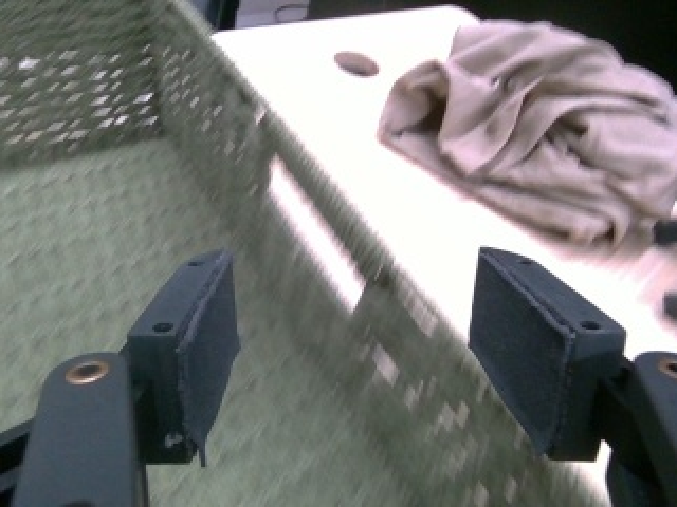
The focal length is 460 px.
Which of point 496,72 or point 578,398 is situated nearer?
point 578,398

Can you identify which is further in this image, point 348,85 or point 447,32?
point 447,32

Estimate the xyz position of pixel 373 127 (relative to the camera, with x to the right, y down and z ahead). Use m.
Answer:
(0.031, -0.113, 0.413)

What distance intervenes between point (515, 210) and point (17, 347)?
1.137ft

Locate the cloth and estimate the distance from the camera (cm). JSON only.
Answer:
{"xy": [549, 117], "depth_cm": 34.9}

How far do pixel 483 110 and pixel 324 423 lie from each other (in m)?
0.28

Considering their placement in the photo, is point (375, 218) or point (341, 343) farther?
point (375, 218)

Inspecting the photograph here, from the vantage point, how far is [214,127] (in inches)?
10.33

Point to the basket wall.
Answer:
(212, 117)

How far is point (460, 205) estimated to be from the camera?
14.80 inches

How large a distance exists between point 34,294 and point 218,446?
13.0 centimetres

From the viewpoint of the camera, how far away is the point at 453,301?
0.32 metres

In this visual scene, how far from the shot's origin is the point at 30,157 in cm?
28.9

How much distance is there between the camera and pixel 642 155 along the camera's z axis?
345 millimetres

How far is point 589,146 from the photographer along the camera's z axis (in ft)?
1.14

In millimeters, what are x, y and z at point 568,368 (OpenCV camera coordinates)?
(36, 18, 73)

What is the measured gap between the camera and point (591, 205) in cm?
35.1

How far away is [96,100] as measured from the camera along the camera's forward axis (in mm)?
293

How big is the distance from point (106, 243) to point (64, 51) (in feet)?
0.39
